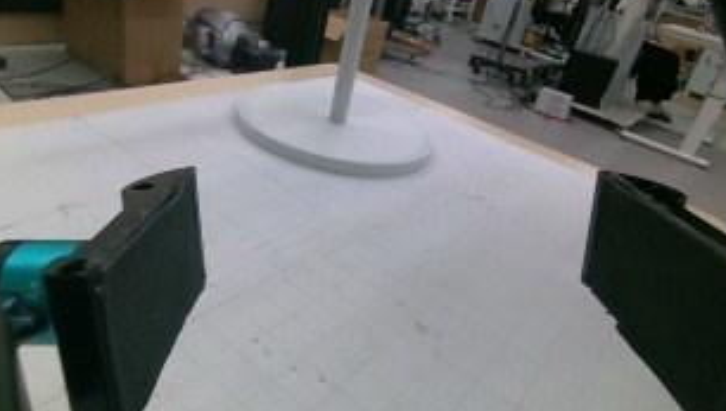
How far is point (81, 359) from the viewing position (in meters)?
0.065

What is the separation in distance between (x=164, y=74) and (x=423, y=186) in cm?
211.5

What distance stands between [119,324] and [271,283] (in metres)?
0.240

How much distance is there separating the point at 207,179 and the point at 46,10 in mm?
2486

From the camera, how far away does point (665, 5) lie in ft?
11.098

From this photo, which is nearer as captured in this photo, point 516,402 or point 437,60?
point 516,402

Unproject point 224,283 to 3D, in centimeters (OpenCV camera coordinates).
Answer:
(-8.0, 4.4, 29.5)

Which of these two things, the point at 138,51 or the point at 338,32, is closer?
the point at 138,51

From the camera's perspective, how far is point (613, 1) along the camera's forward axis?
3.410 metres

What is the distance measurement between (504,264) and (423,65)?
11.434ft

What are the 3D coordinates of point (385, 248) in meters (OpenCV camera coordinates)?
(0.015, 0.029, 0.366)

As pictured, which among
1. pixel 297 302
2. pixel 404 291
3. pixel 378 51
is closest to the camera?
pixel 297 302

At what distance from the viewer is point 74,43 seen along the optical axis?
89.82 inches

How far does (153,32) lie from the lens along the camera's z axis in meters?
2.111

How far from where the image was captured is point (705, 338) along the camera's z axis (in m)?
0.074

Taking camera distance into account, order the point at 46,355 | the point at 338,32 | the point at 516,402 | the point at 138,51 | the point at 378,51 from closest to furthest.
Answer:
the point at 46,355
the point at 516,402
the point at 138,51
the point at 338,32
the point at 378,51

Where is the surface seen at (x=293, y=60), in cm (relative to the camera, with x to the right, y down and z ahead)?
(-21.5, -44.4, 154.9)

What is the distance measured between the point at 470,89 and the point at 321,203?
10.485 ft

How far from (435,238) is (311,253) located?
102mm

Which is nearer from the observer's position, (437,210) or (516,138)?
(437,210)

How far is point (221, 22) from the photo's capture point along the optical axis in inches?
98.13

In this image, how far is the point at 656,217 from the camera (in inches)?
3.36

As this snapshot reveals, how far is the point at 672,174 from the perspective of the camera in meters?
2.824
